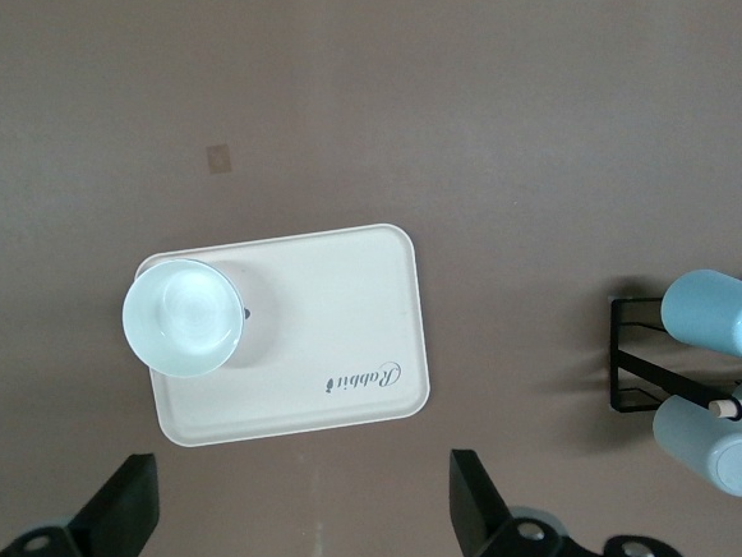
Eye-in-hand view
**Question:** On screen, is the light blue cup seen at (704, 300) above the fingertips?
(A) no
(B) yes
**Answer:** B

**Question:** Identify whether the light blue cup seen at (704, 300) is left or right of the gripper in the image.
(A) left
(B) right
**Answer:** B

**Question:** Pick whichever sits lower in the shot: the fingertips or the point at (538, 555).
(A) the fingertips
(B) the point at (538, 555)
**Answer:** B

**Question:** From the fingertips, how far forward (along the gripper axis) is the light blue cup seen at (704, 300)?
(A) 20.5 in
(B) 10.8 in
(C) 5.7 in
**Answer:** B

